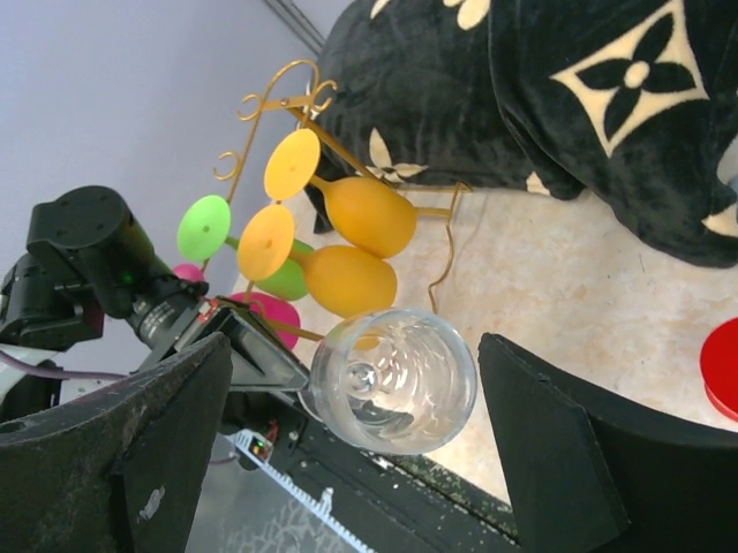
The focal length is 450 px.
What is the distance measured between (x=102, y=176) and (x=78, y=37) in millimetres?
223

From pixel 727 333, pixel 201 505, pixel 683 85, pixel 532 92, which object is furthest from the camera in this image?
pixel 201 505

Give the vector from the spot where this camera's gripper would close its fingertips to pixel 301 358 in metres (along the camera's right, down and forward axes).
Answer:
(-0.114, 0.118, 0.645)

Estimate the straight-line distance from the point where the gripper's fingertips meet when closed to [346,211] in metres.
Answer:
0.349

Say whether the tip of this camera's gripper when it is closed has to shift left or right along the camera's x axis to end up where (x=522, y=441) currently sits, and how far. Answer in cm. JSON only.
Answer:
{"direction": "right", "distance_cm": 4.1}

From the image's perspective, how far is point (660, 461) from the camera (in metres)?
0.060

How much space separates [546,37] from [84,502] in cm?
55.8

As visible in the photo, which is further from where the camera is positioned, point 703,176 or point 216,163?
point 216,163

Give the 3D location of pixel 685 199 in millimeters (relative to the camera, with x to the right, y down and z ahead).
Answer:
(318, -81, 449)

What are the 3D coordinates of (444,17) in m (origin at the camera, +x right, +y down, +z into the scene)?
(0.094, -0.328, 0.559)

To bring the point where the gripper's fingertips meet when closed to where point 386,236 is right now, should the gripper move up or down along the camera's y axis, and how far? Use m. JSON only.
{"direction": "up", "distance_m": 0.069}

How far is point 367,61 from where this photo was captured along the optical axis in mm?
640

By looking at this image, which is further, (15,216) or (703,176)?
(15,216)

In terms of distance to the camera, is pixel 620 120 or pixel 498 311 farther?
pixel 498 311

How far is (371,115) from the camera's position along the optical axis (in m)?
0.645

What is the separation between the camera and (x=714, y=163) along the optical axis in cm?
45.4

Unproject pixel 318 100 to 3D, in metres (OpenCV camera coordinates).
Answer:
(-0.079, -0.283, 0.709)

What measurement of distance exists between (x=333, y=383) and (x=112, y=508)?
0.510ft

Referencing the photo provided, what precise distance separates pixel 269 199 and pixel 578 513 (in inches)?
39.57

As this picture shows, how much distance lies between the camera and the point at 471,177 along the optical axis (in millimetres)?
653

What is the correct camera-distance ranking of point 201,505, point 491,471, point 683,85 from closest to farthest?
point 683,85
point 491,471
point 201,505

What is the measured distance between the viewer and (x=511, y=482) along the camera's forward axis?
0.119 meters

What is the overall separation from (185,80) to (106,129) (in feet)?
0.584

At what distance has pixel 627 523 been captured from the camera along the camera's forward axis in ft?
0.225

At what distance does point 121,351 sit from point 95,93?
1.574ft

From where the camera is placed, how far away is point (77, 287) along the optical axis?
349mm

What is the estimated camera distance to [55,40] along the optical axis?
27.95 inches
